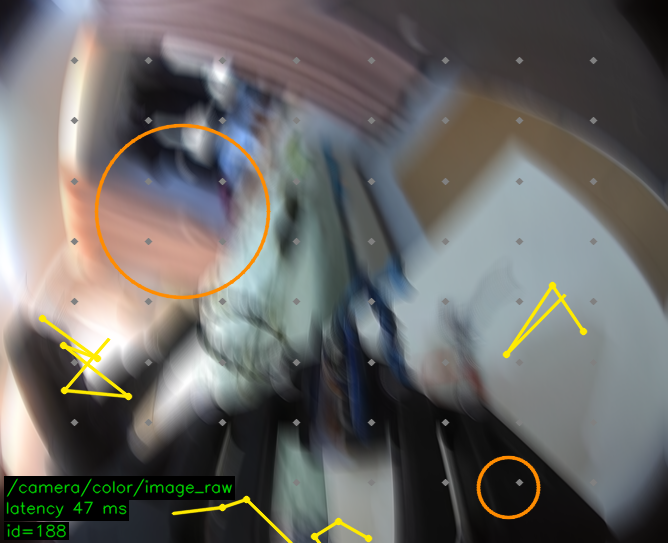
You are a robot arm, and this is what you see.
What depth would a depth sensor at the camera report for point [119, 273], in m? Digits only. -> 2.05
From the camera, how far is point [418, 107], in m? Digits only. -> 1.30
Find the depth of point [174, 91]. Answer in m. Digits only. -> 1.37
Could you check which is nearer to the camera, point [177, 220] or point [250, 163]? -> point [177, 220]
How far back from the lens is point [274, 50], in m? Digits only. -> 1.02
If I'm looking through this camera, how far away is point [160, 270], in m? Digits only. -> 2.16
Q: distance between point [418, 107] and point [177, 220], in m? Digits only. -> 1.95
